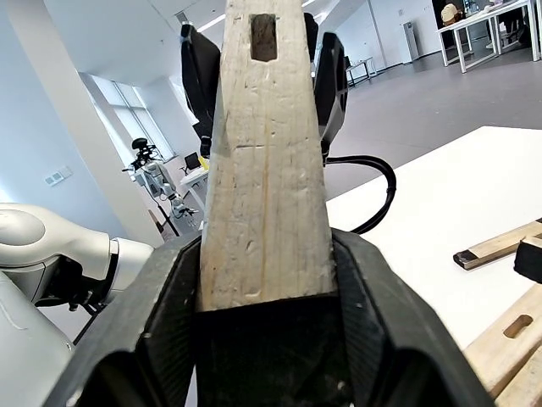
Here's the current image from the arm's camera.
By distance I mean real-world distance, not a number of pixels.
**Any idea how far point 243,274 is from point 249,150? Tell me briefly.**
The Euclidean distance from point 243,274 to point 249,150 measures 4.2cm.

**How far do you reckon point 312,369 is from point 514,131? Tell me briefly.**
A string stretched from point 312,369 to point 514,131 would measure 75.8cm.

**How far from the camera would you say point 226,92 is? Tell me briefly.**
Measured from the camera, point 226,92 is 9.9cm away.

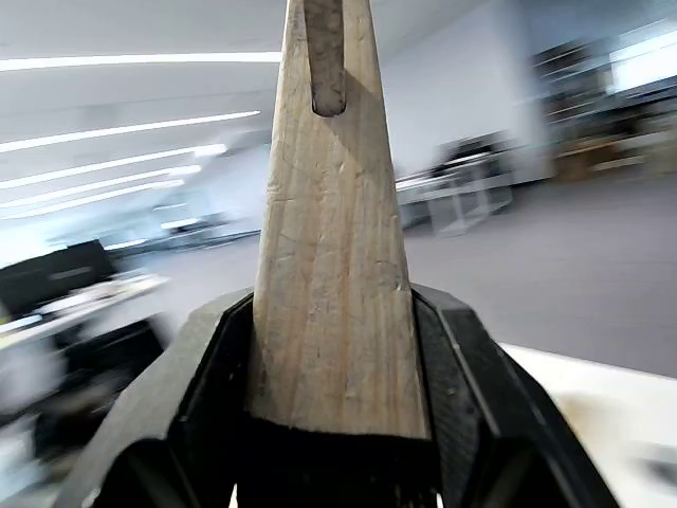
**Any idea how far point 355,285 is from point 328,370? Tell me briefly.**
The Euclidean distance from point 355,285 to point 328,370 measures 2.1cm.

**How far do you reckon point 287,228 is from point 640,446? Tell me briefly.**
A string stretched from point 287,228 to point 640,446 would measure 45.3cm.

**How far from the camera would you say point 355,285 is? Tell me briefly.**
Measured from the camera, point 355,285 is 7.8cm away.

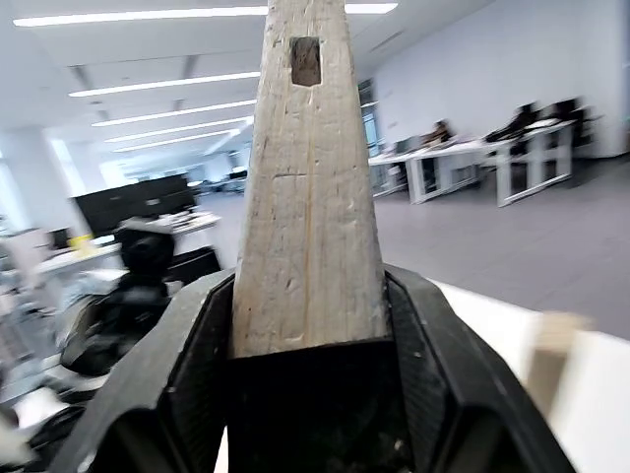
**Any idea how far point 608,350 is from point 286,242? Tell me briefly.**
The Euclidean distance from point 608,350 to point 286,242 measures 54.1cm.

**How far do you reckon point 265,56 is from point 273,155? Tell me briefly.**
A string stretched from point 265,56 to point 273,155 would measure 4.5cm.

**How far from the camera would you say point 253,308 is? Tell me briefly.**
Measured from the camera, point 253,308 is 7.4cm away.

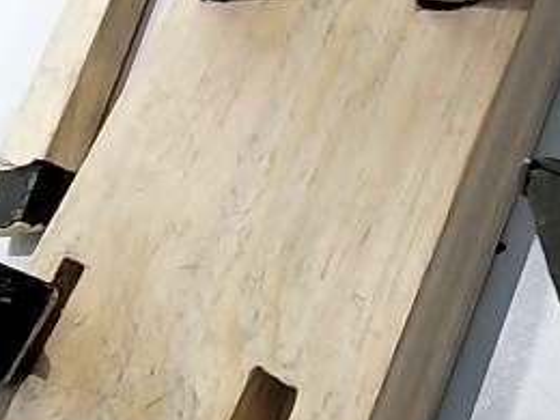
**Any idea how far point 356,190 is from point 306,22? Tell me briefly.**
The Euclidean distance from point 356,190 to point 306,22 measures 6.4cm.

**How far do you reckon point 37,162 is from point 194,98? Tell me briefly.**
A string stretched from point 37,162 to point 194,98 would measure 8.4cm.

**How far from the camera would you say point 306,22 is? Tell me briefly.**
Measured from the camera, point 306,22 is 18.9cm away.

